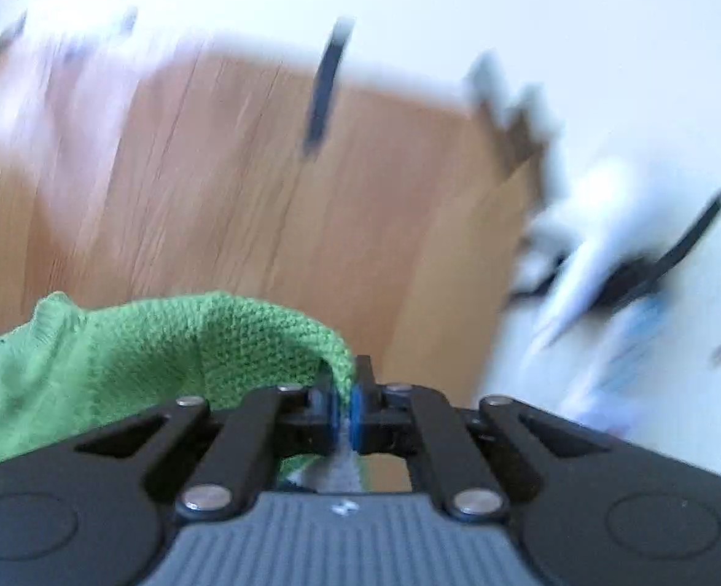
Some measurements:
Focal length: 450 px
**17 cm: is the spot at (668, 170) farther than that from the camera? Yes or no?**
Yes

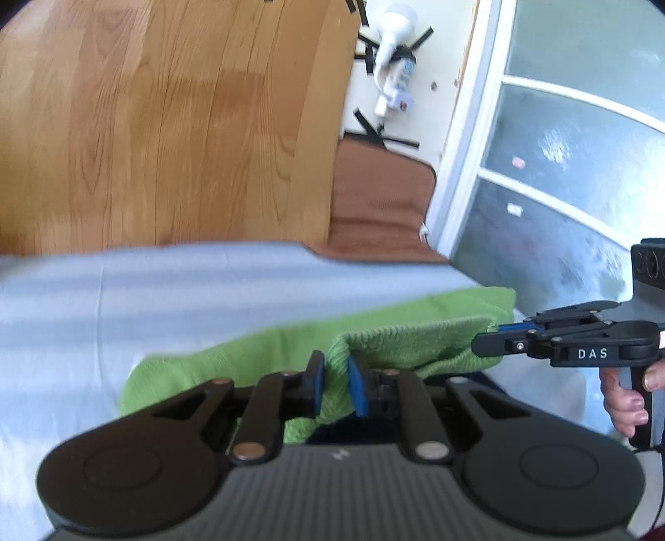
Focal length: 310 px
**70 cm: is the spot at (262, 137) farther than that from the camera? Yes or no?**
No

